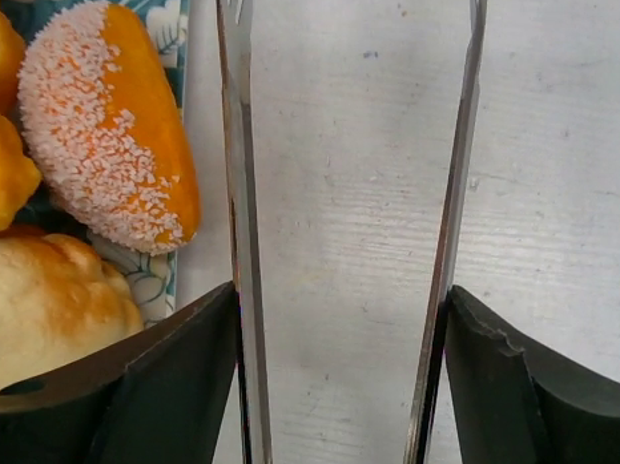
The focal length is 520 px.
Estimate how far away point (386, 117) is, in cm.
24.0
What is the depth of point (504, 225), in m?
0.231
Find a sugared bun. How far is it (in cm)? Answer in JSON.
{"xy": [104, 133], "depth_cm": 18.0}
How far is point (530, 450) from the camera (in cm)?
7.5
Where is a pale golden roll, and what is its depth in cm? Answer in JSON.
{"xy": [31, 305], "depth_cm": 16.7}
